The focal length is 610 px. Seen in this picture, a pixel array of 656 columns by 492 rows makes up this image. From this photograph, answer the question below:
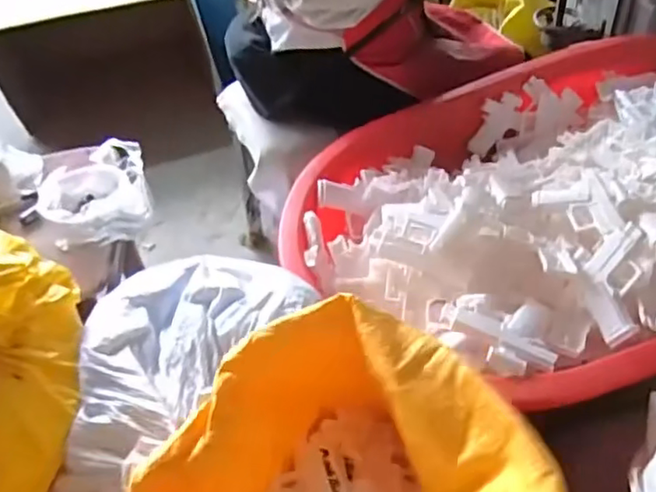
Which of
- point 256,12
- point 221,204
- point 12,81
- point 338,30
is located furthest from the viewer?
point 12,81

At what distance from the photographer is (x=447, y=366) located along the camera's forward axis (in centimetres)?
52.5

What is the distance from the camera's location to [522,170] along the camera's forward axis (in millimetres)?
952

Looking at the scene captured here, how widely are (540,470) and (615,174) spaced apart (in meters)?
0.568

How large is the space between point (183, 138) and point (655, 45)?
164.6cm

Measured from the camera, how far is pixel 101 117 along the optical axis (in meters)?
2.183

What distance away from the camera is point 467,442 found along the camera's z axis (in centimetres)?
50.7

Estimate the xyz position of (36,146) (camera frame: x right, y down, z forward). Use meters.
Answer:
(-0.964, -0.336, 2.167)

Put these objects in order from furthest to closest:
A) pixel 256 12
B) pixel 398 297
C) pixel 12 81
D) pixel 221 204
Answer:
1. pixel 12 81
2. pixel 221 204
3. pixel 256 12
4. pixel 398 297

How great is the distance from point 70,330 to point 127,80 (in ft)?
5.278

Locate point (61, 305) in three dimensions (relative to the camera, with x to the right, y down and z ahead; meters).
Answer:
(-0.308, 0.069, 0.761)

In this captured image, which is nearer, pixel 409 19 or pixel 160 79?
pixel 409 19

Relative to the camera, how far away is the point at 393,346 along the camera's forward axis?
546mm

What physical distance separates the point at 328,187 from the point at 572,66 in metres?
0.535

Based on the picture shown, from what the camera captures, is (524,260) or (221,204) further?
(221,204)

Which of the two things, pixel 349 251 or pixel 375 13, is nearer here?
pixel 349 251

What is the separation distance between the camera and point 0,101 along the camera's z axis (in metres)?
2.167

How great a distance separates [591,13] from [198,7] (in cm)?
141.8

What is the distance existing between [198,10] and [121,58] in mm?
310

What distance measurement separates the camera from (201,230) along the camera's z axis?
5.880 feet

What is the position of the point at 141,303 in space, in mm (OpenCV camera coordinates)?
(-222, 69, 772)

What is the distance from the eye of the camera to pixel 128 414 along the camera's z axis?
26.72 inches

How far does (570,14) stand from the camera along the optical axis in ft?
4.305
